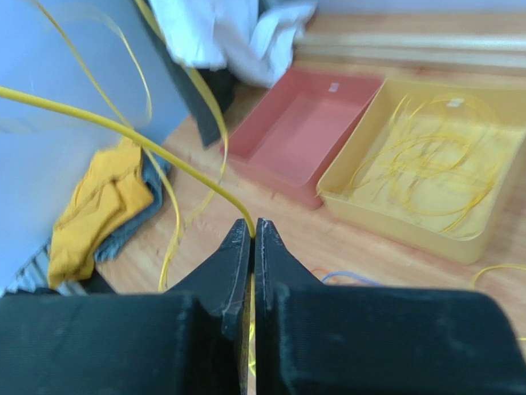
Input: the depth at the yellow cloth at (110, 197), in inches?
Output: 24.7 in
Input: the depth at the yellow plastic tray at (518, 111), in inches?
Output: 16.4 in
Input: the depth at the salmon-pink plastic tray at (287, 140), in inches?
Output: 24.1 in
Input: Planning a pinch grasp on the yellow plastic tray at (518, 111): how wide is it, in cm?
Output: 18.9 cm
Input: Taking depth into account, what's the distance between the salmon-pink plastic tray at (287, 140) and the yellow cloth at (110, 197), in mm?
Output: 316 mm
